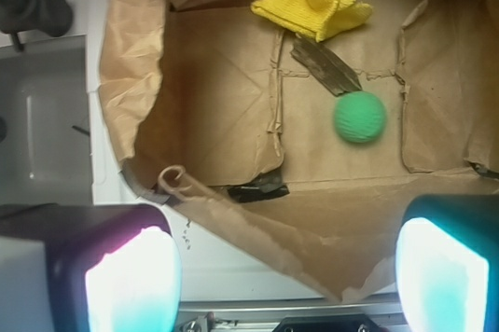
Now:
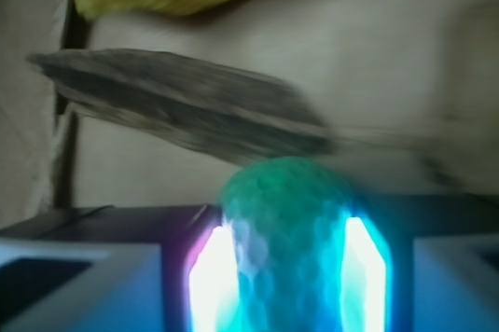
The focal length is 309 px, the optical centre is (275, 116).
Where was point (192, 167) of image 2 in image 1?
[324, 88]
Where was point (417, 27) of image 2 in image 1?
[388, 40]
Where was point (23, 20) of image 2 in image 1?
[257, 44]
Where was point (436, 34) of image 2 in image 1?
[393, 42]
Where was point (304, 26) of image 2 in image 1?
[355, 42]
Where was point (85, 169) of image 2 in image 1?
[285, 93]
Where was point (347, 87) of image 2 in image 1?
[370, 59]
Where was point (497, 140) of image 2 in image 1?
[414, 70]
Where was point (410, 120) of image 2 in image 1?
[389, 67]
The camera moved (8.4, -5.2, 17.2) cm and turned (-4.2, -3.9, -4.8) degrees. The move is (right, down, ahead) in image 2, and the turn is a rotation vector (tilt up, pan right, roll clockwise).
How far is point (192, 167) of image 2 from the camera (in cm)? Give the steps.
Same point in image 1: (324, 88)
Lens distortion: small
Without the rotation = (324, 88) rotated by (4.2, 3.9, 4.8) degrees = (350, 70)
Shift in x = 350 - 192 = 158 px
Pixels from centre = 350 - 275 = 75 px
Depth = (focal length * move right - pixels from centre * move ahead) / shift = (309 * 8.4 - 75 * 17.2) / 158 = (2595.6 - 1290) / 158 = 1305.6 / 158 = 8.3 cm
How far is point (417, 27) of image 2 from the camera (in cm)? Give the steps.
Same point in image 1: (388, 40)
Lens distortion: small
Without the rotation = (388, 40) rotated by (4.2, 3.9, 4.8) degrees = (422, 24)
Shift in x = 422 - 417 = 5 px, too small to triangulate
Depth ~ 7.4 cm
